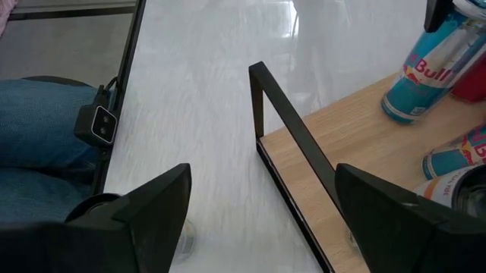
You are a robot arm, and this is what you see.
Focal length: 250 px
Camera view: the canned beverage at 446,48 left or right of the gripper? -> Right.
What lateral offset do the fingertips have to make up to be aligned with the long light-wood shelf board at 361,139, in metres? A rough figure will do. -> Right 0.13 metres.
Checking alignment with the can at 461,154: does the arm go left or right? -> Right.
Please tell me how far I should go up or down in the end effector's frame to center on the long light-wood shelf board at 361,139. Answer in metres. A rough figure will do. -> Down 0.05 metres.
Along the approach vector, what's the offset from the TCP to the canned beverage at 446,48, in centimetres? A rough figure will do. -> 13 centimetres.
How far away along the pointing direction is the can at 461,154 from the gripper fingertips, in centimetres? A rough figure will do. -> 10 centimetres.
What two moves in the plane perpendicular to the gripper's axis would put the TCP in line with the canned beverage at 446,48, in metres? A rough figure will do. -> Right 0.16 metres, up 0.05 metres.
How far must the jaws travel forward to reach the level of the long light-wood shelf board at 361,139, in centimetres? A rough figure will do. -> 17 centimetres.
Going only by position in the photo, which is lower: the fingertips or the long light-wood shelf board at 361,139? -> The fingertips.
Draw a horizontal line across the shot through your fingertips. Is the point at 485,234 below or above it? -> Below.
